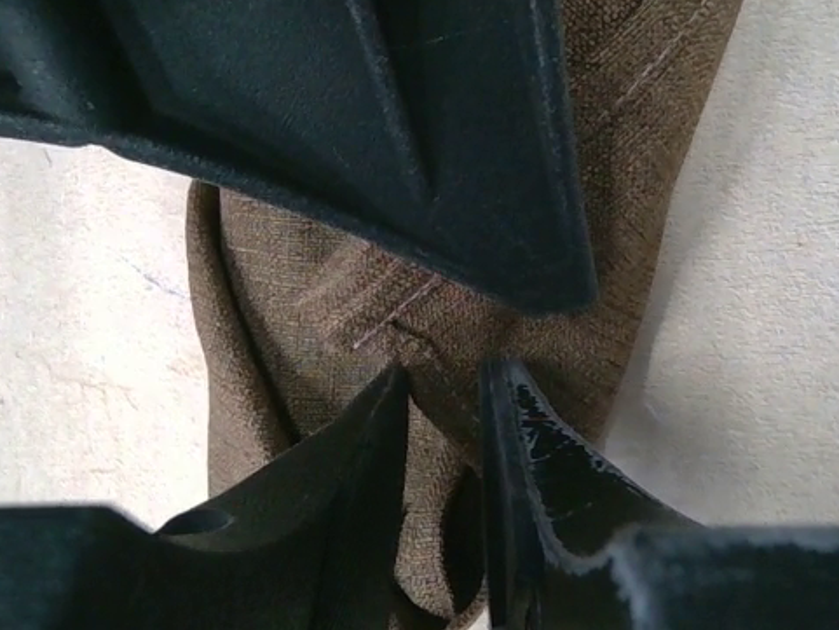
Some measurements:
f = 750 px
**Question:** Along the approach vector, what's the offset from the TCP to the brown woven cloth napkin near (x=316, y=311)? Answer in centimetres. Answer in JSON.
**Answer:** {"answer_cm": 1.4}

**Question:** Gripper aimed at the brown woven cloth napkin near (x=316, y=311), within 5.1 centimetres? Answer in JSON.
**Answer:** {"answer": true}

